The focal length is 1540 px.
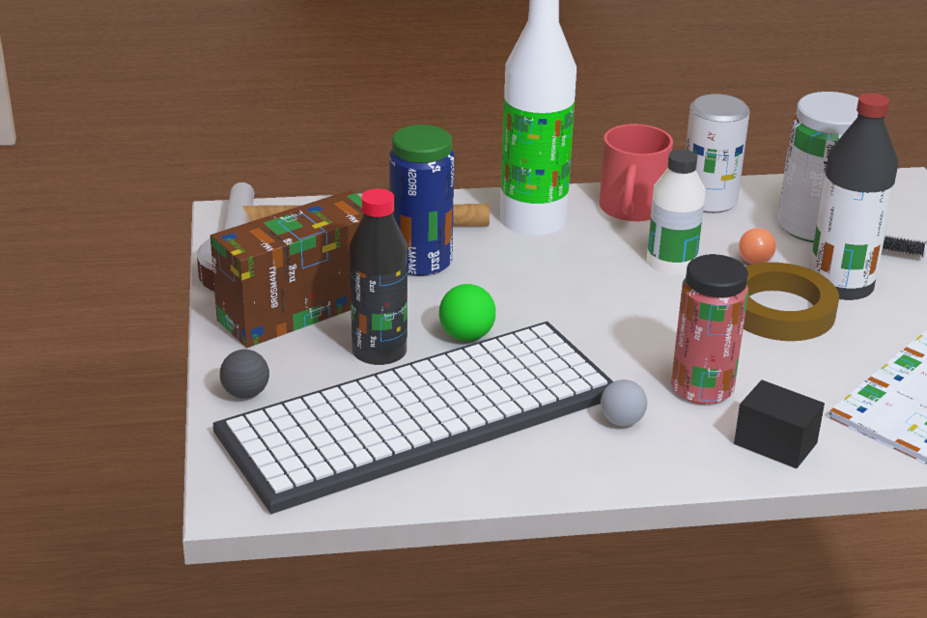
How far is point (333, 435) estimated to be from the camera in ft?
4.496

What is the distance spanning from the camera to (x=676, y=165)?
158.9cm

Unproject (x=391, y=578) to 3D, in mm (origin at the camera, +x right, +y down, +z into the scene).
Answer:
(-104, 390, 2218)

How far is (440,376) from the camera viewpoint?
145.0cm

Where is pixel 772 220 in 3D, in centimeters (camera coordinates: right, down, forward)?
(35.1, -10.0, 174.7)

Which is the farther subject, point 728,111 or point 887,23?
point 887,23

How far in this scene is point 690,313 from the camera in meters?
1.398

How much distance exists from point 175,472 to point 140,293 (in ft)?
1.779

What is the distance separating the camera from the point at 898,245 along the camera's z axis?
1.670m

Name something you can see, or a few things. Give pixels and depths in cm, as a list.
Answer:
- can [718, 147]: 170.8 cm

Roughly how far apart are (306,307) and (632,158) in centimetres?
41.4

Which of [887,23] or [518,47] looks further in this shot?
[887,23]

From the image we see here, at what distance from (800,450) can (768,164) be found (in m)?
2.050

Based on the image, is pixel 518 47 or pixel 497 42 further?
pixel 497 42

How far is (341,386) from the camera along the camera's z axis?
4.699ft

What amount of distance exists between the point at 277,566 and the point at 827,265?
3.291ft

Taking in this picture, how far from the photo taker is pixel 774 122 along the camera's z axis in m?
3.506

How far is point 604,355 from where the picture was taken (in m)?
1.513
